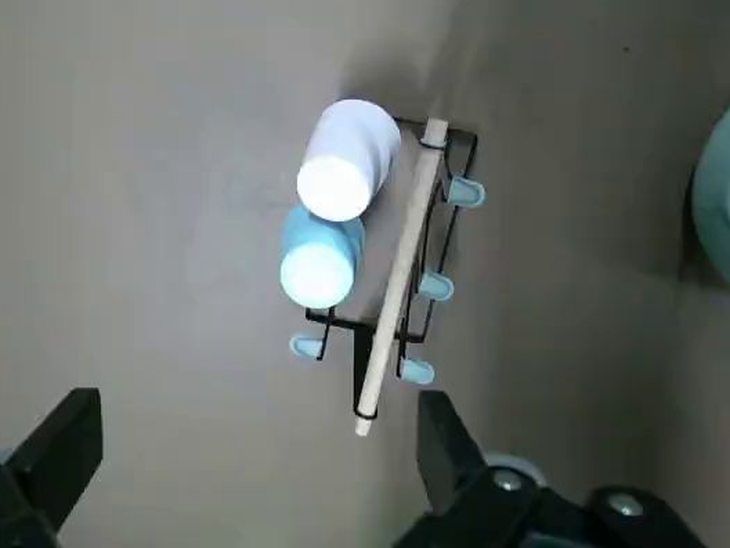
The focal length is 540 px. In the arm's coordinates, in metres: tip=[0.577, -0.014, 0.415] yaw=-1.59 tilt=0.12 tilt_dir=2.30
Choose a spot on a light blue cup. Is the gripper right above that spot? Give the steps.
Light blue cup: at (321, 249)
Where the gripper would land: (316, 216)
Gap right in the picture ≈ 0.004 m
Gap up in the picture ≈ -0.022 m
Picture right, in the arm's axes = (cos(yaw), sin(yaw)) = (cos(-1.59), sin(-1.59)) = (-0.019, -1.000)
Picture up, in the arm's axes = (-sin(yaw), cos(yaw)) = (1.000, -0.019)
Move = gap right × picture right + gap up × picture up = 0.004 × (-0.019, -1.000) + (-0.022) × (1.000, -0.019) = (-0.022, -0.004) m
Goal = tip + move = (0.577, -0.014) + (-0.022, -0.004) = (0.555, -0.018) m
Distance to move = √((-0.022)² + (-0.004)²) = 0.022 m
Lined up (within 0.02 m)? 0.022 ≥ 0.02, so no
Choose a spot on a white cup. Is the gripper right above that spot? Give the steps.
White cup: at (354, 140)
Where the gripper would land: (316, 216)
Gap right in the picture ≈ 0.028 m
Gap up in the picture ≈ 0.059 m
Picture right, in the arm's axes = (cos(yaw), sin(yaw)) = (cos(-1.59), sin(-1.59)) = (-0.019, -1.000)
Picture up, in the arm's axes = (-sin(yaw), cos(yaw)) = (1.000, -0.019)
Move = gap right × picture right + gap up × picture up = 0.028 × (-0.019, -1.000) + 0.059 × (1.000, -0.019) = (0.058, -0.029) m
Goal = tip + move = (0.577, -0.014) + (0.058, -0.029) = (0.635, -0.043) m
Distance to move = √(0.058² + (-0.029)²) = 0.065 m
Lined up (within 0.02 m)? 0.065 ≥ 0.02, so no
